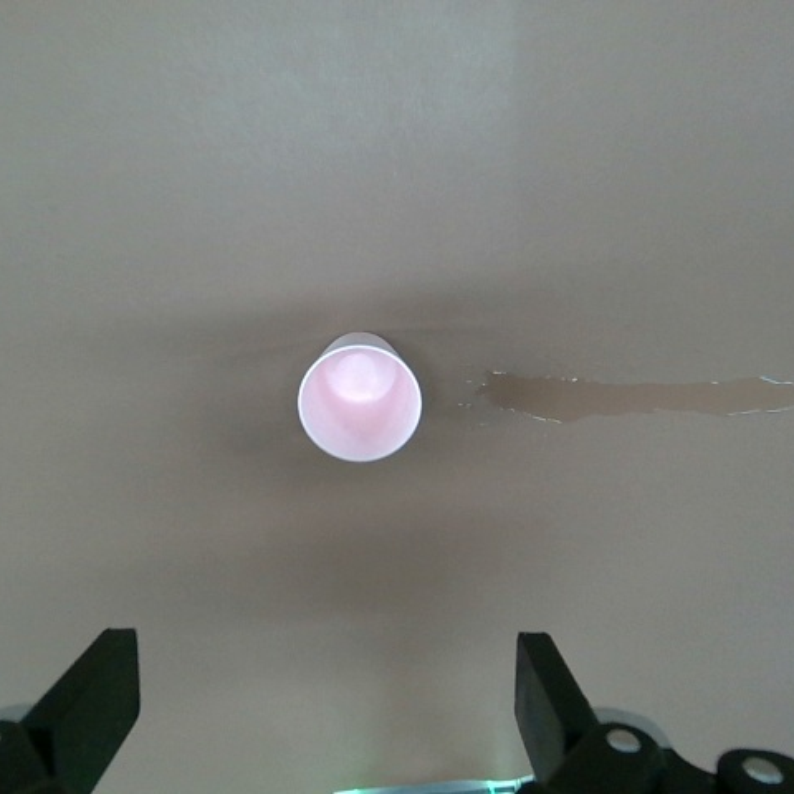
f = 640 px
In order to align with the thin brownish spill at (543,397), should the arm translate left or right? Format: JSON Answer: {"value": "right"}
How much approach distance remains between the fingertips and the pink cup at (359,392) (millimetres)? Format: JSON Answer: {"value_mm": 314}
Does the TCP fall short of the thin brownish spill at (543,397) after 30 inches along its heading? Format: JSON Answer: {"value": false}
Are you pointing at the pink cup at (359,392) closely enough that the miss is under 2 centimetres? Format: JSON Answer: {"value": false}
